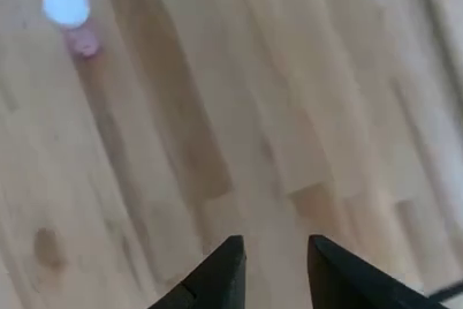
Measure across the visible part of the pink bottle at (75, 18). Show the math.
Physical size ≈ 2.3 cm
Endpoints: (61, 29), (89, 9)
Size in the image = sqrt((89 - 61)^2 + (29 - 9)^2) = 34 px
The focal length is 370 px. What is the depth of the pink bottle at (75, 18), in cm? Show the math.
Distance from the camera = focal length * physical size / size in the image = 370 * 2.3 / 34 = 25.0 cm
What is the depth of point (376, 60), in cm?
35.5
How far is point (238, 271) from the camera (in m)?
0.09
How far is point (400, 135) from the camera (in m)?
0.35
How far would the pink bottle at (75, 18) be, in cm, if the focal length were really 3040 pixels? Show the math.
Distance from the camera = focal length * physical size / size in the image = 3040 * 2.3 / 34 = 205.6 cm
